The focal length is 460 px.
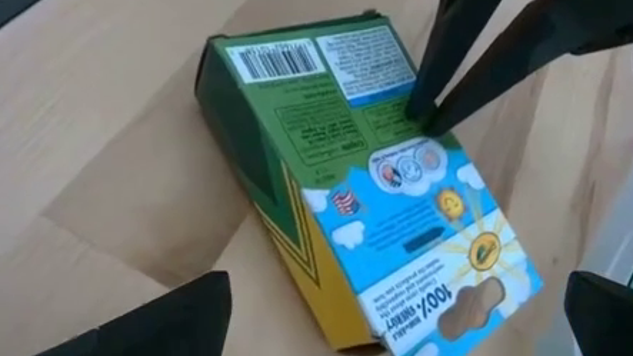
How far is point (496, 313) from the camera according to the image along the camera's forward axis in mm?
138

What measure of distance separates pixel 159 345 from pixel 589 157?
23.8 centimetres

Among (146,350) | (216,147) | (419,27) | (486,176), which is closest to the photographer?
(146,350)

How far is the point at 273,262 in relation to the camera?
15.2cm

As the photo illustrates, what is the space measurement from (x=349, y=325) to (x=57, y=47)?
0.413ft

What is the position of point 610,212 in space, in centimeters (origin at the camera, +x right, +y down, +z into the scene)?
(15.0, 1.7, 22.2)

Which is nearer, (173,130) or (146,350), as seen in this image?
(146,350)

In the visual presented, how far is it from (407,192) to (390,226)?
0.014 m

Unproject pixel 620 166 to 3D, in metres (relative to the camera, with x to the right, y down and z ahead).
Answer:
(0.170, -0.007, 0.244)

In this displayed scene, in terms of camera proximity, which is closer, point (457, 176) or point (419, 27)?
point (457, 176)

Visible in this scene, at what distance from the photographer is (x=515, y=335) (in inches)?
6.89

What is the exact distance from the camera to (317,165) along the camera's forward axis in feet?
0.450

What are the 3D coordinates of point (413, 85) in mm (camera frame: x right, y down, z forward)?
(34, -32, 162)

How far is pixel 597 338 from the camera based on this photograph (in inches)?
3.46

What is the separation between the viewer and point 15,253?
128 millimetres

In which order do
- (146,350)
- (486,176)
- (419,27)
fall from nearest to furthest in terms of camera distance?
(146,350) < (486,176) < (419,27)

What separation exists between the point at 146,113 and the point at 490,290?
12.5 cm

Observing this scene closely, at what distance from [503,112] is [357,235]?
13.2cm

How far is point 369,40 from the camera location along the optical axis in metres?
0.164

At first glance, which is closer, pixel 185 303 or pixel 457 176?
pixel 185 303

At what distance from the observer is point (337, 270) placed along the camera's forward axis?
12.8cm

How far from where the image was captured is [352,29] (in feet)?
0.535

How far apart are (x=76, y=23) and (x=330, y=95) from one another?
87 mm
